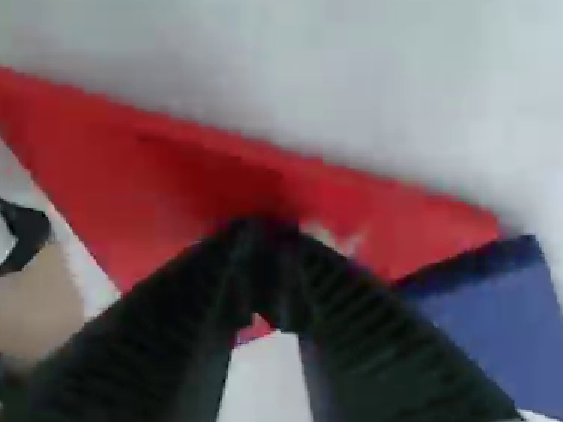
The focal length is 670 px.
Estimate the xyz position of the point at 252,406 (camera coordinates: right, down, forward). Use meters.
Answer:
(-0.007, 0.047, 0.166)

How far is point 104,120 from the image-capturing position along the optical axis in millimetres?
127

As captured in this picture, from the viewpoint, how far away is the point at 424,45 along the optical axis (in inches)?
4.40

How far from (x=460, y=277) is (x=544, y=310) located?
1.8 cm

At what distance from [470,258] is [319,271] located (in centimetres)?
3.8

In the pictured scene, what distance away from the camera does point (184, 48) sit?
11.8 cm

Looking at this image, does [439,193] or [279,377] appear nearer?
[439,193]

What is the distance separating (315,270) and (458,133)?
1.43 inches

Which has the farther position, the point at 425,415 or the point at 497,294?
the point at 497,294

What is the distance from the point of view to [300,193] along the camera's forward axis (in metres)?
0.131

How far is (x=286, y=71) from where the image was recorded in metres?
0.117

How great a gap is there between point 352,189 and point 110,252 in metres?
0.055

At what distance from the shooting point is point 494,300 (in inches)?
5.28

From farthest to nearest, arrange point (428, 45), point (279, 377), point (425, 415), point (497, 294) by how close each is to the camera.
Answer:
point (279, 377), point (497, 294), point (428, 45), point (425, 415)

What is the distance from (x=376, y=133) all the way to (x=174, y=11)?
0.042m

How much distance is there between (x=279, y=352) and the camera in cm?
15.7

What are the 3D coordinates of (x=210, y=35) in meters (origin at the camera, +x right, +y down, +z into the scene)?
(-0.012, -0.030, 0.116)

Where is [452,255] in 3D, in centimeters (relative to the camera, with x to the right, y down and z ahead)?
(3.5, 0.9, 13.6)

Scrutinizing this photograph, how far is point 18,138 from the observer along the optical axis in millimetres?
132

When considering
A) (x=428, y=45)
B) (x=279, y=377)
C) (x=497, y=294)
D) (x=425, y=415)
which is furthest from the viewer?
(x=279, y=377)

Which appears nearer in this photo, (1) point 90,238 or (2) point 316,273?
(2) point 316,273

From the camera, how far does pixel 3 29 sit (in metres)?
0.121

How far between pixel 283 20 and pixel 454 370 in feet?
0.203
